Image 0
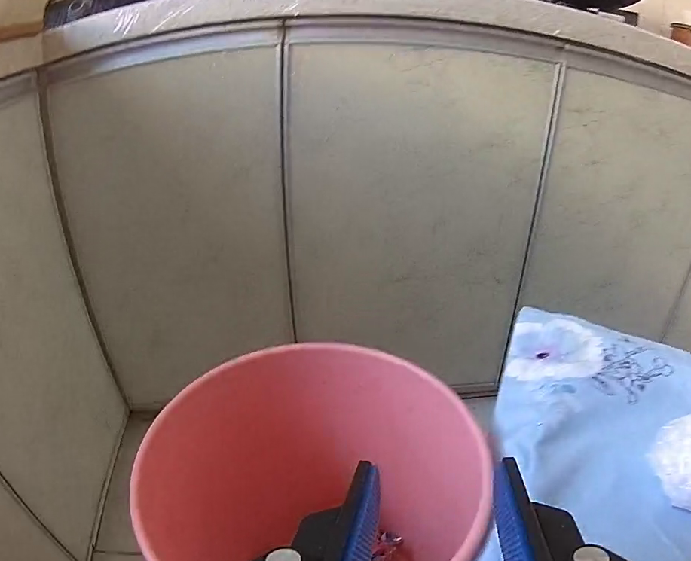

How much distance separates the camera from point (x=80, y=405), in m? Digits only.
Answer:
0.691
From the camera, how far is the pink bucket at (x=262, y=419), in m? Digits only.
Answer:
0.357
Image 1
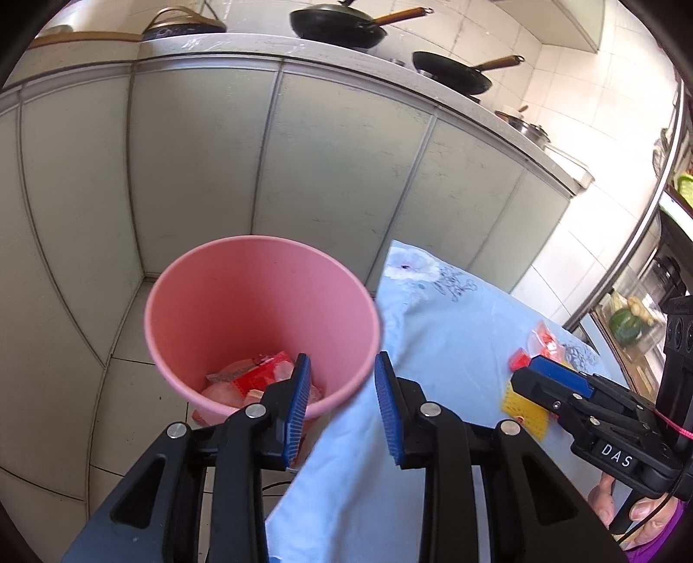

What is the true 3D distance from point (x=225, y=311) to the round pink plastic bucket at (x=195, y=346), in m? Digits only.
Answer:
0.065
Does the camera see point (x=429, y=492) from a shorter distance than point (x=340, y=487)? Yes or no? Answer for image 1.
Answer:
yes
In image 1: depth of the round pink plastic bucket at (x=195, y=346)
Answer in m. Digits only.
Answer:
0.288
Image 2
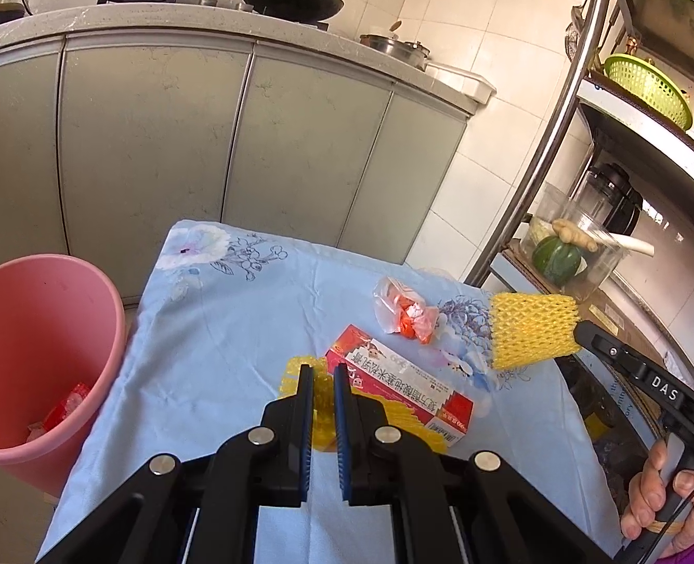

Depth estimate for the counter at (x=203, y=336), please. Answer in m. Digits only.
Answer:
0.246
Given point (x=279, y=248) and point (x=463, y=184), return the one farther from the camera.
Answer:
point (x=463, y=184)
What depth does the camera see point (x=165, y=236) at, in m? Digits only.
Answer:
0.684
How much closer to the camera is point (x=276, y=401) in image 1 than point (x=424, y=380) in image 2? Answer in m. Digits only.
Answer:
0.174
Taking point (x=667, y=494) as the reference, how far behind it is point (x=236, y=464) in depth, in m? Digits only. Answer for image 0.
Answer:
0.121
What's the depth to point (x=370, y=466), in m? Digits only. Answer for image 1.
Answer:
0.162
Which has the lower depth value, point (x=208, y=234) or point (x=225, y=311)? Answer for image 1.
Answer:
point (x=225, y=311)
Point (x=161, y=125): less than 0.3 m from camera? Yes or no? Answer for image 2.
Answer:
no
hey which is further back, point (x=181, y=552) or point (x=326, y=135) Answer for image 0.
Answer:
point (x=326, y=135)
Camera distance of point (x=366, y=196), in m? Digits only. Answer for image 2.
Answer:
0.979
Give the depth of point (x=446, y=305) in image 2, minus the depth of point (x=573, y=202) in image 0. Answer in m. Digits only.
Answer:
-0.310
